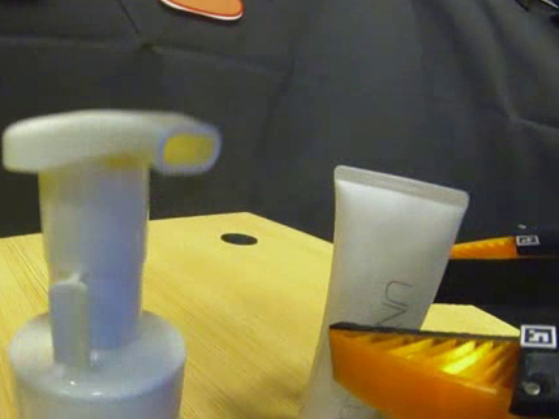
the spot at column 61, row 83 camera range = 503 mm
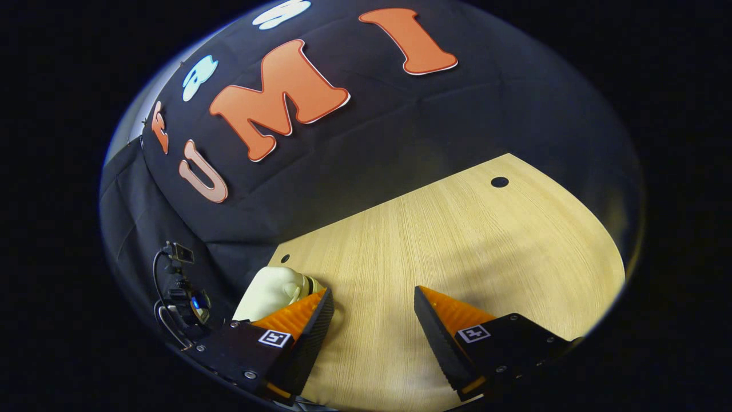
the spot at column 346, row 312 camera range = 361 mm
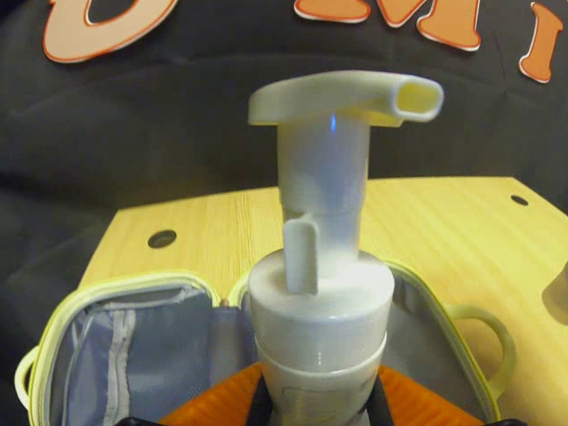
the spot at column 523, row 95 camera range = 471 mm
